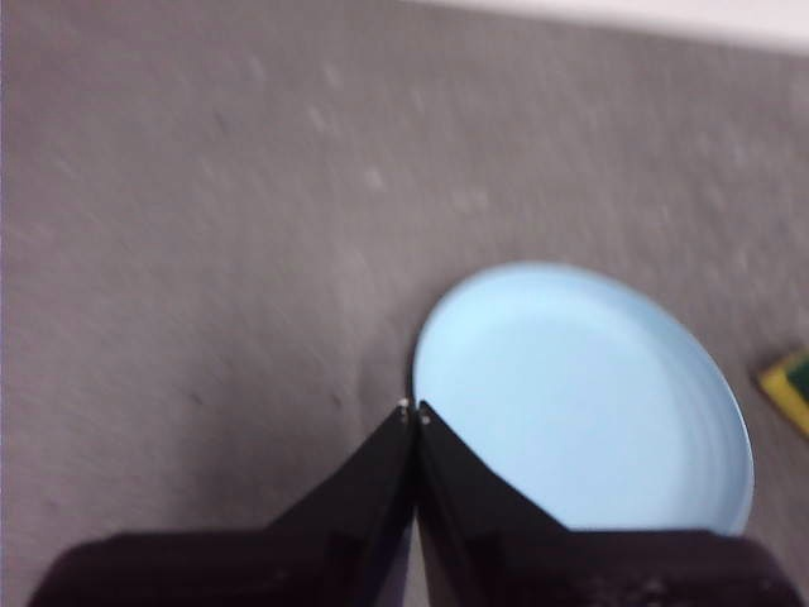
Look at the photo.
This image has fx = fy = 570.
left or right from the fingertips to the plate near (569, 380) - right
the plate forward distance from tips along the gripper's axis - 20.3cm
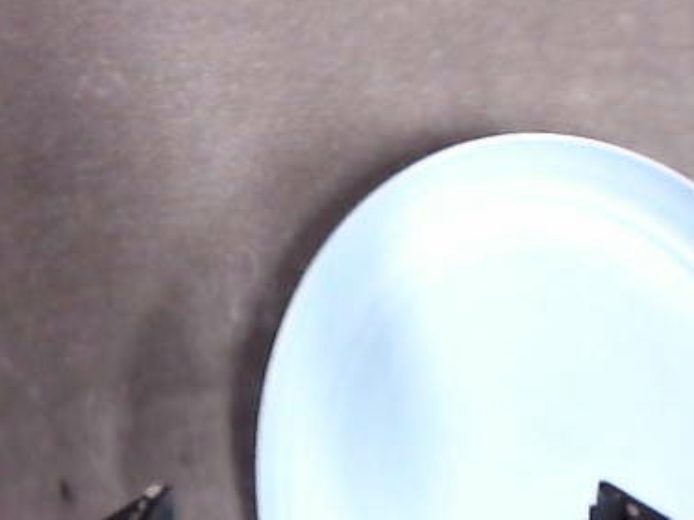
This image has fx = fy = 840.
left or right from the fingertips to the plate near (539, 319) - right
the plate forward distance from tips along the gripper's axis - 13.2cm
